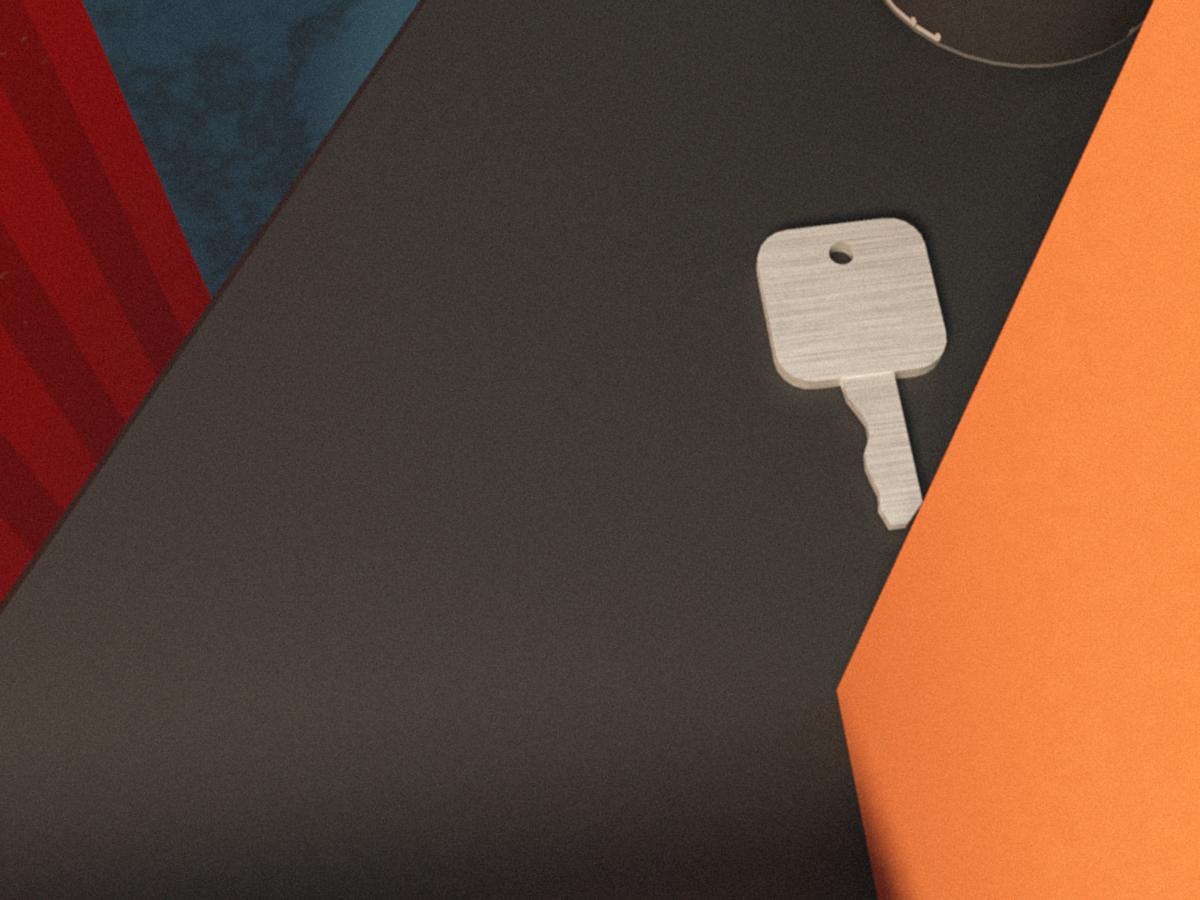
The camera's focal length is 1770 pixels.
[request] What is the depth value of the key @ (857, 333)? A rough figure will do.
[reply] 11 in.
[request] What is the depth value of point (1033, 39)? A rough figure will do.
[reply] 11 in.
[request] What is the depth value of point (261, 39)? A rough figure will do.
[reply] 50 in.
[request] What is the depth value of point (776, 859)? A rough figure will do.
[reply] 9 in.
[request] What is the depth value of point (854, 279)? A rough figure will do.
[reply] 11 in.
